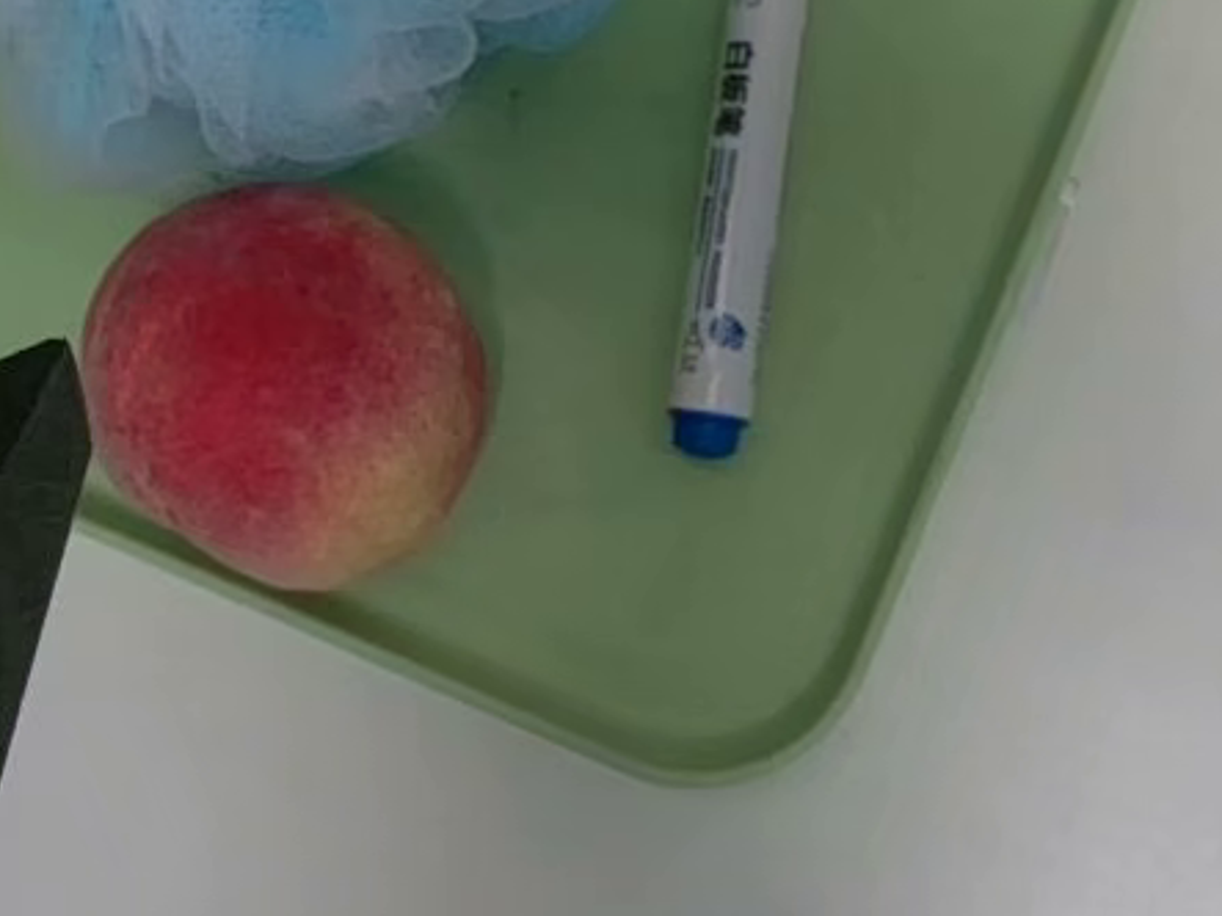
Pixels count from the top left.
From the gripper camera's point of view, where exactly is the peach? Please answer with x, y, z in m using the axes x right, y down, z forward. [-0.055, -0.021, 0.302]
